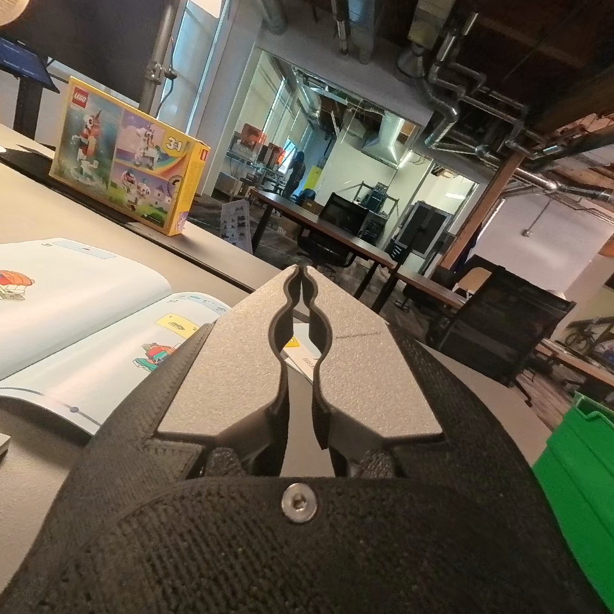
(1) Give the depth of the spot at pixel (125, 285) relative to the camera. Reply in plain English.
Solution: I'd say 255 mm.
(2) Say the depth of the spot at pixel (147, 566). Reply in plain English.
Solution: Somewhere near 45 mm.
(3) Would you say the spot at pixel (78, 396) sits under 360 mm away from the camera?
Solution: yes
(4) Let me know the depth of the spot at pixel (124, 288). Reply in plain English.
Solution: 250 mm.
(5) What distance separates the spot at pixel (64, 537) from the camera? Reply in plain English.
Solution: Looks like 50 mm.
(6) hey which is further back, the spot at pixel (613, 564) or the spot at pixel (76, 414)
Reply in plain English.
Solution: The spot at pixel (613, 564), it's more distant.
